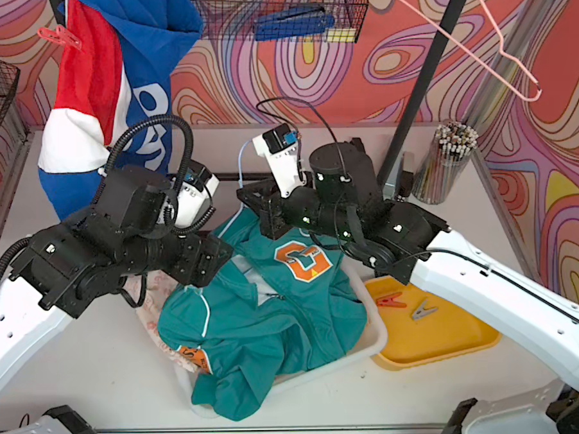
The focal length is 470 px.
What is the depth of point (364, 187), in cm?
53.4
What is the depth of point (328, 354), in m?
0.752
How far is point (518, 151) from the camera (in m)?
1.083
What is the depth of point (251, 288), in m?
0.708
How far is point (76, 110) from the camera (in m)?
0.548
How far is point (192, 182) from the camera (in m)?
0.583
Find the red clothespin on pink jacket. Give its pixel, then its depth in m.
(389, 301), 0.916 m
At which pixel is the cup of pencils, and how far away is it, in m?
(453, 144), 0.947 m
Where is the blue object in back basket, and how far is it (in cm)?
(302, 20), 92.1 cm
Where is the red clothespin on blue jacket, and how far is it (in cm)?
(60, 36), 54.3 cm
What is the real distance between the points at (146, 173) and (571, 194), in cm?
84.9
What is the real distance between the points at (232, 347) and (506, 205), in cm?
79.7
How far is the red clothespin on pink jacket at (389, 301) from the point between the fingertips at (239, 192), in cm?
41.9
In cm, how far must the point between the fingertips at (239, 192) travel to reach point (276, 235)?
10.9
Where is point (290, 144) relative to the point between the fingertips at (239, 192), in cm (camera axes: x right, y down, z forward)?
6.5, -6.8, -10.0
